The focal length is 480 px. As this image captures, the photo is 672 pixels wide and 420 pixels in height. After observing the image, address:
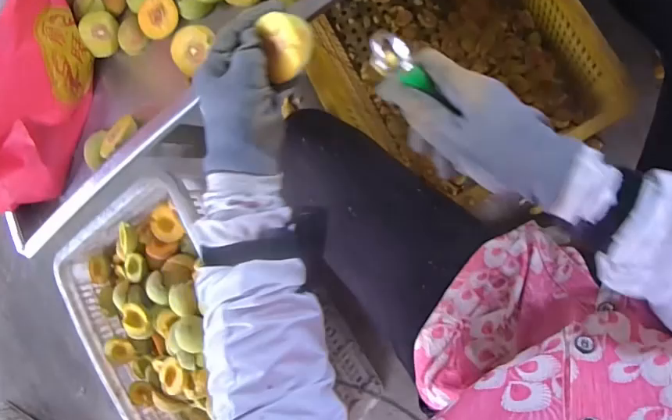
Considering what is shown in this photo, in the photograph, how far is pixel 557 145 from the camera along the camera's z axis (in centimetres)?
28.9

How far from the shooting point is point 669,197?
0.836ft

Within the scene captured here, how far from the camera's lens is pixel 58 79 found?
1.564ft

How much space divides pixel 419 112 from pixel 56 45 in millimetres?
434

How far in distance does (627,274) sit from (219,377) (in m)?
0.30

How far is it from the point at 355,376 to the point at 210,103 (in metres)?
0.63

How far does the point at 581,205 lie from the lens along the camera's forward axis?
0.916ft

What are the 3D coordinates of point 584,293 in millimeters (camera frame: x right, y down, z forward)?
(213, 77, 374)

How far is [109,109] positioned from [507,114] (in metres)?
0.53

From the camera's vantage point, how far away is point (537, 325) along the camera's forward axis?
39.7cm

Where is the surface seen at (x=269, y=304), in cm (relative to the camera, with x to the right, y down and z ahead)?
(-5.0, 7.0, 34.8)

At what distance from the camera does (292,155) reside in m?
0.51

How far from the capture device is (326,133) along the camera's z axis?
51.7 cm

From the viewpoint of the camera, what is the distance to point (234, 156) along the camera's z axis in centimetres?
36.2

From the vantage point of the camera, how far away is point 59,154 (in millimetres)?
597

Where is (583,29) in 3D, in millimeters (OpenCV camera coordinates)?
(305, -224, 512)
